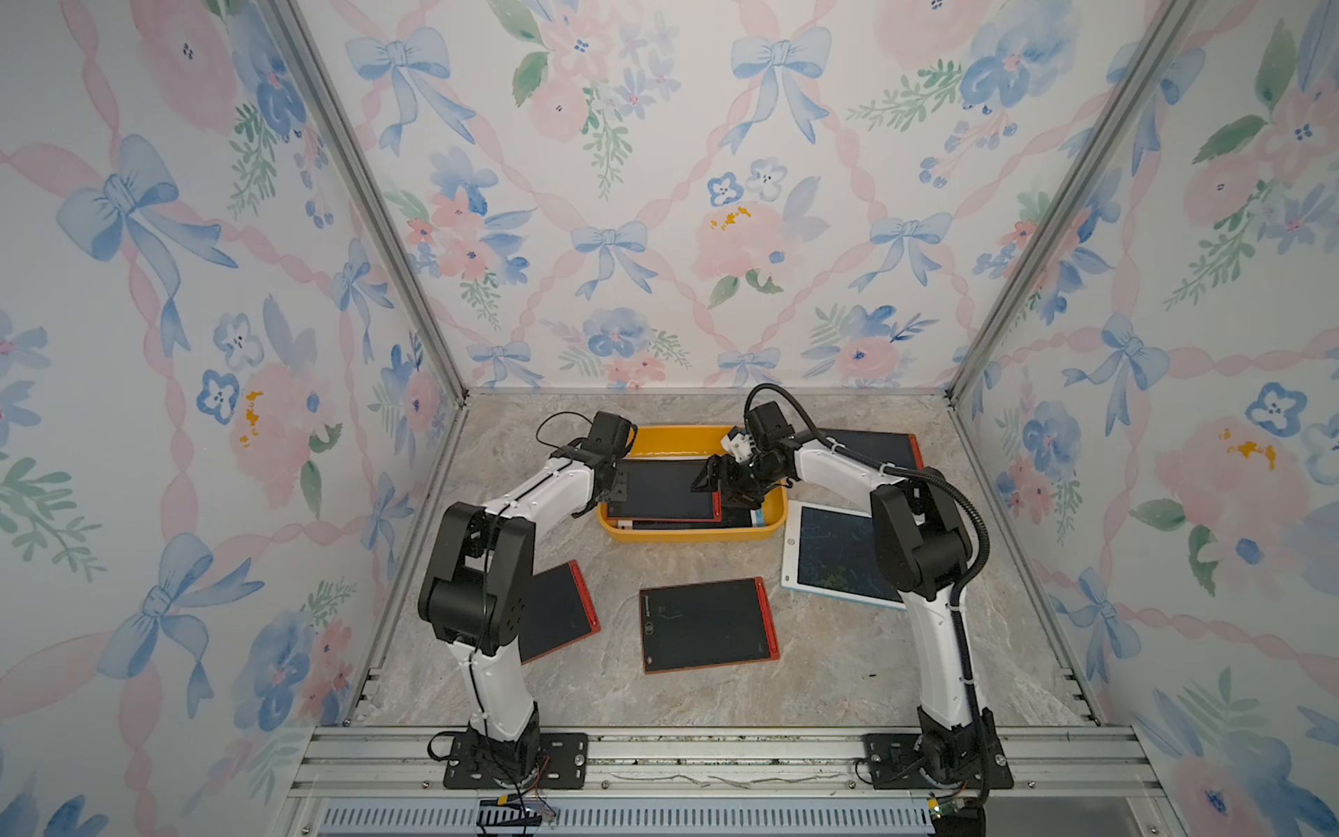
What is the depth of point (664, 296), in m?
1.066
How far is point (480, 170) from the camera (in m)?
0.877
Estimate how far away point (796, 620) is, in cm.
89.2
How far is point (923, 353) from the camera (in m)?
1.178
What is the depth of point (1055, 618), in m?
0.945
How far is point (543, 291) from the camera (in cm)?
106.4
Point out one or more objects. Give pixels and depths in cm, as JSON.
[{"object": "aluminium front rail frame", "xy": [639, 784], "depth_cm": 74.4}]
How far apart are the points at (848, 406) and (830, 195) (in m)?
0.471
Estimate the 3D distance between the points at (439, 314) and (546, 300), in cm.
23.1
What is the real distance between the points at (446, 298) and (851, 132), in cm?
81.4
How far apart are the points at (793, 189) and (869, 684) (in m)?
0.839
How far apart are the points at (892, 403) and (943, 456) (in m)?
0.171
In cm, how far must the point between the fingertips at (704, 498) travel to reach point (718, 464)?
9.3
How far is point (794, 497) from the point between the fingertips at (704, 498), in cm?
18.8
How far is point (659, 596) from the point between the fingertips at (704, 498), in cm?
20.4
